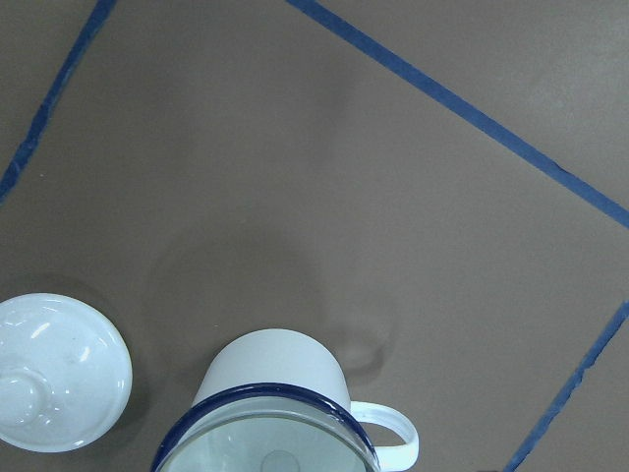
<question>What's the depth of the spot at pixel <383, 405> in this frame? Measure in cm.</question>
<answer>About 31.6 cm.</answer>
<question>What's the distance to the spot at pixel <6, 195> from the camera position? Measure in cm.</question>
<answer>About 28.7 cm.</answer>
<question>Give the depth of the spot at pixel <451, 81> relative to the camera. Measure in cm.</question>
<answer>About 28.9 cm.</answer>
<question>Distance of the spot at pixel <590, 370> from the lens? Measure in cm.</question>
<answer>About 32.0 cm.</answer>
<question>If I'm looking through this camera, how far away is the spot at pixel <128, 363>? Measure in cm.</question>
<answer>About 30.0 cm.</answer>
